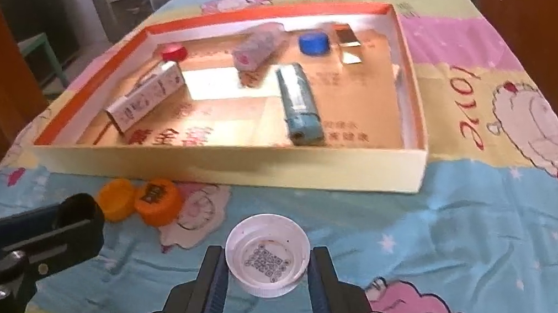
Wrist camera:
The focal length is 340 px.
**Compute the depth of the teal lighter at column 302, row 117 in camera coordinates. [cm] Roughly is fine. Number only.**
23

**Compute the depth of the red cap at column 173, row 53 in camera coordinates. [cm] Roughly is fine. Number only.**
35

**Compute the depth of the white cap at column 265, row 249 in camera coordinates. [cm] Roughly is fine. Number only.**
12

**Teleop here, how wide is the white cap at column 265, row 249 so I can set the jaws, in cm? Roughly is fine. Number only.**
3

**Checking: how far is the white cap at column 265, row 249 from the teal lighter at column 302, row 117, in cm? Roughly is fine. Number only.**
12

